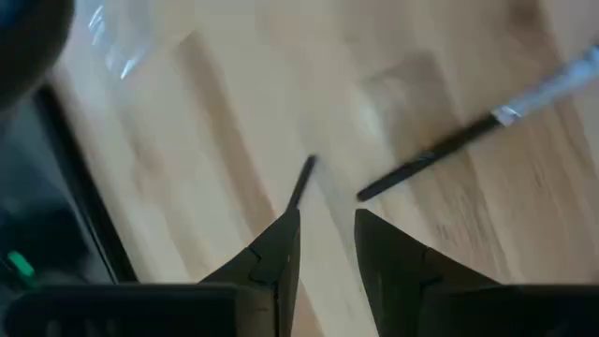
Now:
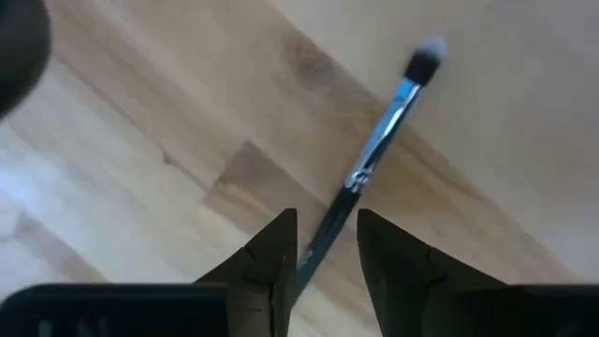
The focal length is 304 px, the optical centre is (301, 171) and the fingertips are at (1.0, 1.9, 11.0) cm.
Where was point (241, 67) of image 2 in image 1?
out of view
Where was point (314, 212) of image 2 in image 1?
[445, 126]
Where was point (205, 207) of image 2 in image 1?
[357, 85]
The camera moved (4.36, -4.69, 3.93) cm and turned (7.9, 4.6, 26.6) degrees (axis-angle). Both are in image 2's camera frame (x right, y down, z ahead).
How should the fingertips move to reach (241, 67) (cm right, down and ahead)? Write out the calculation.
In image 1: out of view, so can't triangulate
Depth: about 11.3 cm
Right of the camera = (x - centre x) * depth / focal length = (241 - 301) * 11.3 / 304 = -2.2 cm
Down from the camera = (y - centre y) * depth / focal length = (67 - 171) * 11.3 / 304 = -3.9 cm
Offset = (right, down, depth) - fingertips = (-2.2, -3.9, 11.3) - (1.0, 1.9, 11.0) = (-3.2, -5.8, 0.3) cm
Is that point where the fingertips would close? no
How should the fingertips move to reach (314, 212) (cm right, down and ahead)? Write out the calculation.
In image 1: (445, 126)
Lens distortion: small
With the camera's turn undone = (445, 126) rotated by (-7.9, -4.6, -26.6) degrees = (390, 117)
Shift in y = 117 - 212 = -95 px
Pixels from centre = 117 - 171 = -54 px
Depth = (focal length * move down - pixels from centre * move ahead) / shift = (304 * (-4.69) - (-54) * 3.93) / (-95) = (-1425.76 - (-212.22)) / (-95) = -1213.54 / (-95) = 12.8 cm
Right of the camera = (x - centre x) * depth / focal length = (314 - 301) * 12.8 / 304 = 0.5 cm
Down from the camera = (y - centre y) * depth / focal length = (212 - 171) * 12.8 / 304 = 1.7 cm
Offset = (right, down, depth) - fingertips = (0.5, 1.7, 12.8) - (1.0, 1.9, 11.0) = (-0.5, -0.2, 1.8) cm
Is that point where the fingertips would close? no
